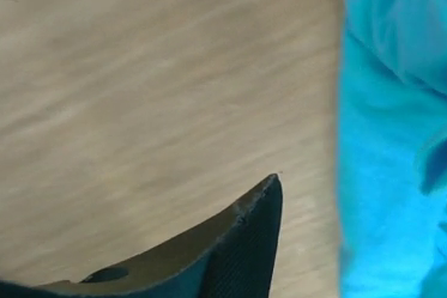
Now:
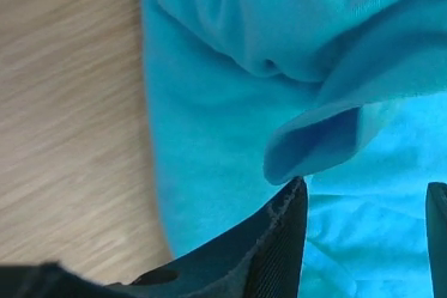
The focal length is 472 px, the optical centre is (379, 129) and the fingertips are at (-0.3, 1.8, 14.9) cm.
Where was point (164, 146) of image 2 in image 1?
[344, 135]
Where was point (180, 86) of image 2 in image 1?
[359, 91]
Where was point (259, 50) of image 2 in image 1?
[408, 67]
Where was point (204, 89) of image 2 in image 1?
[376, 95]
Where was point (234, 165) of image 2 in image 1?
[390, 157]
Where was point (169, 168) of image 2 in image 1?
[346, 153]
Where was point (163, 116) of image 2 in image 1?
[346, 113]
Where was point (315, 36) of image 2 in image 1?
[442, 58]
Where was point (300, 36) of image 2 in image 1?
[432, 57]
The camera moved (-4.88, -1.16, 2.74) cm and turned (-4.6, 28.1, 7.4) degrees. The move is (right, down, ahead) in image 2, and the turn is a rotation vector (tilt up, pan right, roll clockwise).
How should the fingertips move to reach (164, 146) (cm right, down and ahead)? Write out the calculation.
In image 1: (344, 135)
Lens distortion: small
Corrected for the turn = (344, 135) rotated by (4.6, -28.1, -7.4) degrees = (79, 116)
Parallax in x = 79 - 164 = -85 px
Pixels from centre = 79 - 379 = -300 px
Depth = (focal length * move right - pixels from centre * move ahead) / parallax = (472 * (-4.88) - (-300) * 2.74) / (-85) = (-2303.36 - (-822)) / (-85) = -1481.36 / (-85) = 17.4 cm
Right of the camera = (x - centre x) * depth / focal length = (164 - 379) * 17.4 / 472 = -7.9 cm
Down from the camera = (y - centre y) * depth / focal length = (146 - 129) * 17.4 / 472 = 0.6 cm
Offset = (right, down, depth) - fingertips = (-7.9, 0.6, 17.4) - (-0.3, 1.8, 14.9) = (-7.6, -1.2, 2.5) cm
Would closing now pinch that exact spot? no
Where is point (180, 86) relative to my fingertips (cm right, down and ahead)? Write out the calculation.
In image 1: (359, 91)
Lens distortion: small
Corrected for the turn = (359, 91) rotated by (4.6, -28.1, -7.4) degrees = (91, 63)
Parallax in x = 91 - 180 = -89 px
Pixels from centre = 91 - 379 = -288 px
Depth = (focal length * move right - pixels from centre * move ahead) / parallax = (472 * (-4.88) - (-288) * 2.74) / (-89) = (-2303.36 - (-789.12)) / (-89) = -1514.24 / (-89) = 17.0 cm
Right of the camera = (x - centre x) * depth / focal length = (180 - 379) * 17.0 / 472 = -7.2 cm
Down from the camera = (y - centre y) * depth / focal length = (86 - 129) * 17.0 / 472 = -1.5 cm
Offset = (right, down, depth) - fingertips = (-7.2, -1.5, 17.0) - (-0.3, 1.8, 14.9) = (-6.9, -3.3, 2.1) cm
Would closing now pinch that exact spot? no
